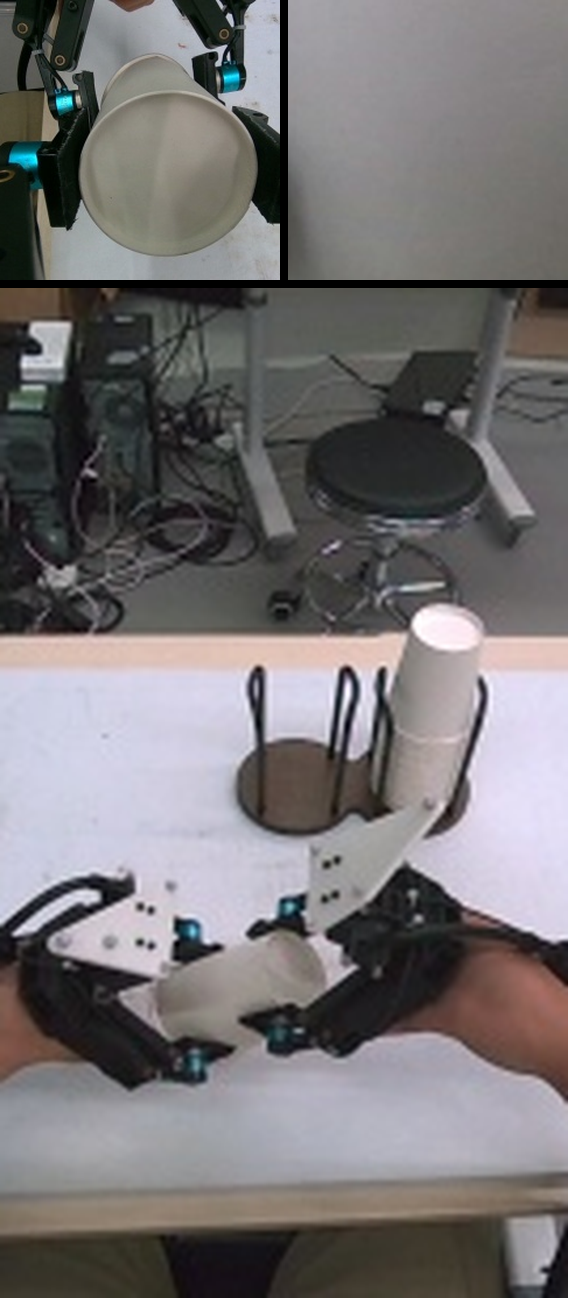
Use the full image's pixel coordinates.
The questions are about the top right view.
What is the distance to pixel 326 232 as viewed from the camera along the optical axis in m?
0.084

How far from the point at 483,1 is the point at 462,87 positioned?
0.010 metres

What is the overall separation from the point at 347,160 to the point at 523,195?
0.073ft

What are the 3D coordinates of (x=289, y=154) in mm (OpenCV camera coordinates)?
(-19, 2, 86)

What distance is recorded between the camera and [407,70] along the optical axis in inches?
2.87

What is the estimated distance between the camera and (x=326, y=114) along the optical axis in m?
0.079

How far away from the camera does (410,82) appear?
73 millimetres

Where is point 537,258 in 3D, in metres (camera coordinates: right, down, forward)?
(0.014, 0.015, 0.081)

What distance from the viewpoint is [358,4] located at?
0.073 metres

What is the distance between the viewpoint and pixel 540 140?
75mm

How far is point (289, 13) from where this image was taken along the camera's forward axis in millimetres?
81

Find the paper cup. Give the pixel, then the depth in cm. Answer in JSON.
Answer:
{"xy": [474, 67], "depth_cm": 7.2}

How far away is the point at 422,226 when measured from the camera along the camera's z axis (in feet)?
0.258

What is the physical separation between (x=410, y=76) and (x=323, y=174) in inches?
0.73
